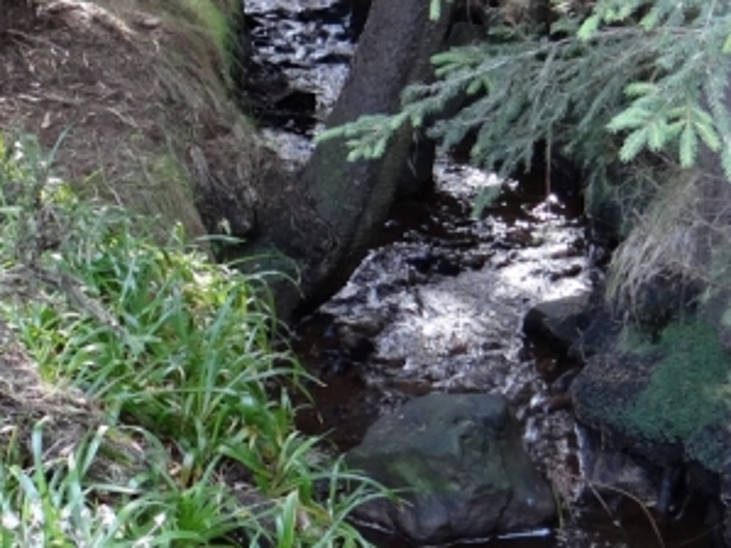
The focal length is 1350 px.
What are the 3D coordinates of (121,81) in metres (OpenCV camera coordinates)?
(-1.15, -0.91, 6.33)

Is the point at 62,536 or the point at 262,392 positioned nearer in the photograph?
the point at 62,536

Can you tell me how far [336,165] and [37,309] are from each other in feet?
8.61

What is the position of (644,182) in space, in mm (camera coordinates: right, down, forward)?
(1379, -456, 6633)

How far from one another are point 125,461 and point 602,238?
424 cm

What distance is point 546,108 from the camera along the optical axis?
14.7 feet

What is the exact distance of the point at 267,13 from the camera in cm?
1010

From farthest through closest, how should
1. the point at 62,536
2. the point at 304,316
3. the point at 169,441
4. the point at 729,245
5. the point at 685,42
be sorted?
the point at 304,316, the point at 729,245, the point at 169,441, the point at 62,536, the point at 685,42

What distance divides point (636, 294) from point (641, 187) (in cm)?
85

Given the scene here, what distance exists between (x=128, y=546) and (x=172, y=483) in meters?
0.54

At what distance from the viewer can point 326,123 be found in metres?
7.35

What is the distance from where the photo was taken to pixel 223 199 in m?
6.66

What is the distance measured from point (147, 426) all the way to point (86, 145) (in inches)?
72.0

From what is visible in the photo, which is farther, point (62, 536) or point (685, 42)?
point (62, 536)

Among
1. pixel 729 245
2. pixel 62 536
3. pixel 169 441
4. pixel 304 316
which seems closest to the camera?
pixel 62 536

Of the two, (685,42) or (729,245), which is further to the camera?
(729,245)

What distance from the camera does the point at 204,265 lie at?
5349 mm

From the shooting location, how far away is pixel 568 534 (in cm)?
571

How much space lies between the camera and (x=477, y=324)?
703cm

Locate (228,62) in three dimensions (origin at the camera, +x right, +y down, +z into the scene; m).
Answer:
(-0.80, -1.24, 7.85)

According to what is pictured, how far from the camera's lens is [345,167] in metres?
6.67

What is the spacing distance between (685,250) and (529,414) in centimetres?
118

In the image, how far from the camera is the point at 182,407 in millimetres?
4400
